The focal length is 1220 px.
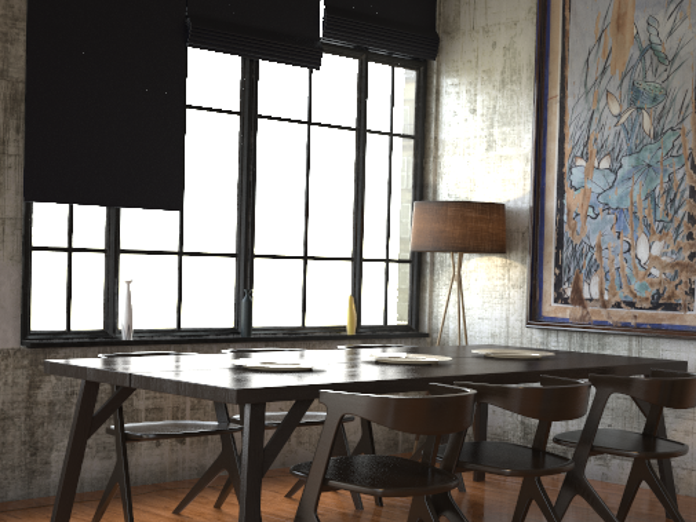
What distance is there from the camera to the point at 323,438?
5.39 meters

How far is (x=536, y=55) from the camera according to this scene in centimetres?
945

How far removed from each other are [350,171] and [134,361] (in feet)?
12.2

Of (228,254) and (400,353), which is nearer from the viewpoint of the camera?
(400,353)

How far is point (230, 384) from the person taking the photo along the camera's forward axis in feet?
17.7

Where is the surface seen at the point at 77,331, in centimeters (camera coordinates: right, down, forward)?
(-179, 47, 804)

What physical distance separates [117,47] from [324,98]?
1964mm

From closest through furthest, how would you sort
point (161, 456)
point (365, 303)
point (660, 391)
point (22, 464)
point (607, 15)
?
point (660, 391)
point (22, 464)
point (161, 456)
point (607, 15)
point (365, 303)

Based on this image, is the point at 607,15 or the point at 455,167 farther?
the point at 455,167

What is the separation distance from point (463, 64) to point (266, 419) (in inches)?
158

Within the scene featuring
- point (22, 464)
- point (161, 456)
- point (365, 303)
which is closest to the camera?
point (22, 464)

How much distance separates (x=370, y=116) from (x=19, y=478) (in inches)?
161

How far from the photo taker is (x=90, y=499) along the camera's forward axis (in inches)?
305

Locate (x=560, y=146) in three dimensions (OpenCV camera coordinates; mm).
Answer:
(1609, -864, 9346)

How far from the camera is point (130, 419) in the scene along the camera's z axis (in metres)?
8.22

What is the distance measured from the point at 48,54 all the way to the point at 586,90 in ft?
12.9

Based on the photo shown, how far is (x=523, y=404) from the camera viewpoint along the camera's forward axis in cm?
586

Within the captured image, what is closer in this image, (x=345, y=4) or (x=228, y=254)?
(x=228, y=254)

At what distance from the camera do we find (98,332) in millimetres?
8144

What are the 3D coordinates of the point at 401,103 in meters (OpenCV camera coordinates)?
(0.44, -1.29, 10.17)

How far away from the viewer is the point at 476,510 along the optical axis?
7.79 metres

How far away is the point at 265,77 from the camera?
914 centimetres

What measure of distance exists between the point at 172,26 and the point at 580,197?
3.24 meters
